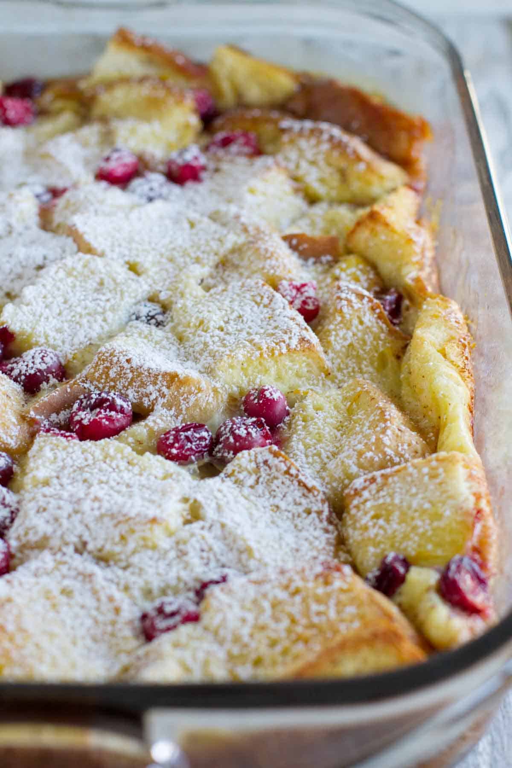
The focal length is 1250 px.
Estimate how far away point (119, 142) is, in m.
0.410
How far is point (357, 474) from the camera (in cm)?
30.1
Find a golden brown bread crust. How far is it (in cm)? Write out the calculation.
Pixel: (319, 157)
Edges: (225, 114), (393, 189)
Span in the image = sqrt((393 - 225)**2 + (189 - 114)**2) = 184 px
Actual span ~ 5.9 cm
Distance = focal length * actual span / span in the image = 1250 * 5.9 / 184 = 40.1 cm
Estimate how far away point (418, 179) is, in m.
0.409
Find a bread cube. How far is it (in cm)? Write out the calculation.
Pixel: (283, 630)
Edges: (133, 656), (405, 619)
Span in the image = sqrt((405 - 133)**2 + (656 - 619)**2) = 275 px
Actual span ~ 5.7 cm
Distance = focal length * actual span / span in the image = 1250 * 5.7 / 275 = 25.9 cm
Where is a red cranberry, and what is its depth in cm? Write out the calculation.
Pixel: (100, 415)
Edges: (69, 423), (130, 408)
Span in the image = sqrt((130 - 69)**2 + (423 - 408)**2) = 63 px
Actual span ~ 1.6 cm
Distance = focal length * actual span / span in the image = 1250 * 1.6 / 63 = 31.7 cm
